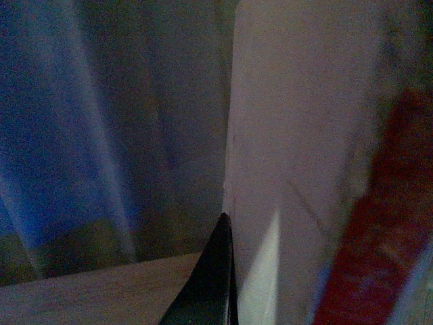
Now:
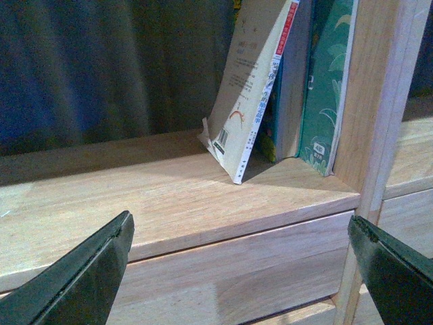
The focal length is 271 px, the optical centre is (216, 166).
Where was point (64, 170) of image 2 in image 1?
out of view
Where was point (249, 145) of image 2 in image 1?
out of view
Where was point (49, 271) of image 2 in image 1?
on the gripper
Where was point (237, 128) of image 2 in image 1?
out of view
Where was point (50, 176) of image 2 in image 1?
out of view
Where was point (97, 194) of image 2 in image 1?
out of view
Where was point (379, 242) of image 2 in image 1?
on the gripper
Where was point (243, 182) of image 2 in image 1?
out of view
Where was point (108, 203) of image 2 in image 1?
out of view
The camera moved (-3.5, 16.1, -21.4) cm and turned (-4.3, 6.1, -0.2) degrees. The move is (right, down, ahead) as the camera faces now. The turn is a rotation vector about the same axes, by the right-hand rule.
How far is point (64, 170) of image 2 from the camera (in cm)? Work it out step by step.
In image 1: out of view, so can't triangulate
Estimated depth ≈ 38.5 cm
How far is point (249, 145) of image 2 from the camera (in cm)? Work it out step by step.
In image 1: out of view, so can't triangulate
Estimated depth ≈ 29.7 cm
